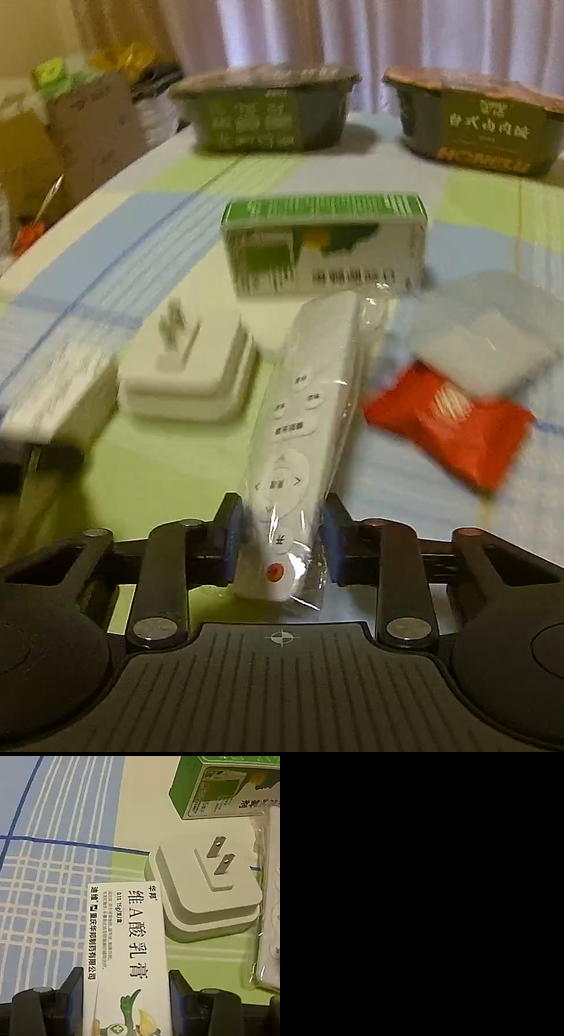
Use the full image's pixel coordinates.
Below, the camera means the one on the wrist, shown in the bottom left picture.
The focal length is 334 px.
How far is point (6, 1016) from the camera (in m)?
0.091
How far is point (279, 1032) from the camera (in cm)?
7.5
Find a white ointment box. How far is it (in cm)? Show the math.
Location: (127, 949)
Endpoints: (84, 975), (168, 975)
Apparent size = 168 - 84 = 84 px
Physical size ~ 3.6 cm
Distance = focal length * physical size / apparent size = 334 * 3.6 / 84 = 14.3 cm
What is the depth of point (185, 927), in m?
0.183
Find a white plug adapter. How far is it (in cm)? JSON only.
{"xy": [204, 892], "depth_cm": 18.2}
